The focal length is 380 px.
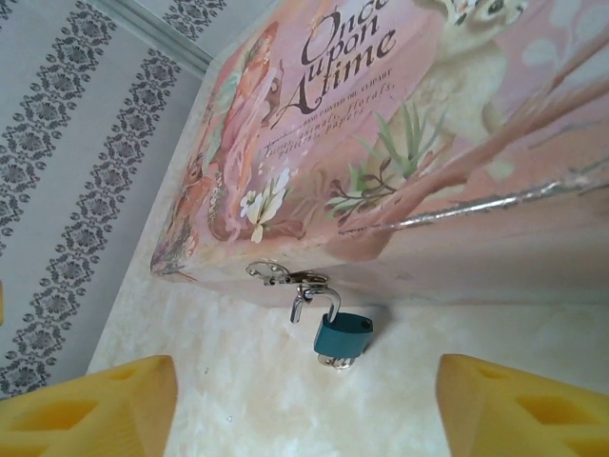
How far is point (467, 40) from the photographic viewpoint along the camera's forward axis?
10.2 centimetres

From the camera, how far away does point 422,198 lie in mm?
93

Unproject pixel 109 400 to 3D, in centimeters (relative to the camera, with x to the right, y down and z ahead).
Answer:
(-3.6, 3.1, 6.8)

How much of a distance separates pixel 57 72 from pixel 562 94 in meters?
0.79

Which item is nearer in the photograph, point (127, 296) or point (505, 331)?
point (505, 331)

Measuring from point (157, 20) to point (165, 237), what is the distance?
666 millimetres

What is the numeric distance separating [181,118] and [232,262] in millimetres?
703

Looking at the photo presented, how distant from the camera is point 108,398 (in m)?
0.07

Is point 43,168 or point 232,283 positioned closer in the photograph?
point 232,283

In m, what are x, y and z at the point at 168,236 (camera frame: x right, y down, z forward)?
(-0.085, 0.003, 0.234)

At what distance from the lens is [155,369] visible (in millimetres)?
82

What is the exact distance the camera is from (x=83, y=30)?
2.199 ft

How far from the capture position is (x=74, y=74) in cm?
66.0

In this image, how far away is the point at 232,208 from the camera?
179 mm

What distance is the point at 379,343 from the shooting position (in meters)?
0.19

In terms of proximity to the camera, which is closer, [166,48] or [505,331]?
[505,331]
